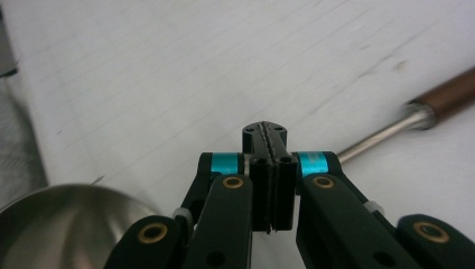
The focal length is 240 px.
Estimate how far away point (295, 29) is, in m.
0.18
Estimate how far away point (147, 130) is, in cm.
15.1
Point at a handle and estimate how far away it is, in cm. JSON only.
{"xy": [450, 96], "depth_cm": 12.4}
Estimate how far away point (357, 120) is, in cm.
13.5
